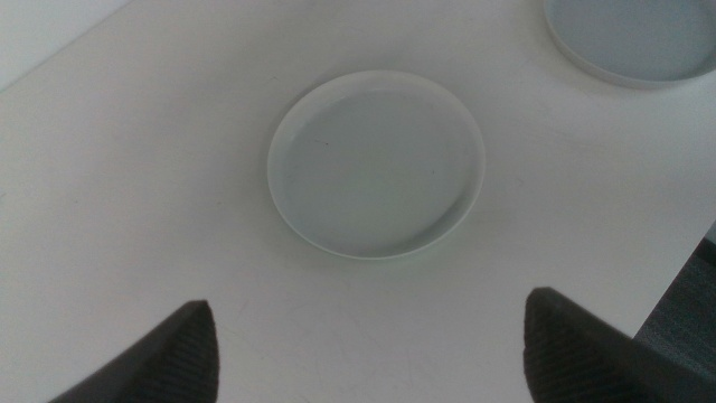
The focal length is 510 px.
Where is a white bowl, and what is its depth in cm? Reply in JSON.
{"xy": [376, 152], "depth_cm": 46.2}
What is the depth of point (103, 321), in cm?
41.1
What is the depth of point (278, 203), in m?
0.429
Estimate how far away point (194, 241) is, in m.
0.439
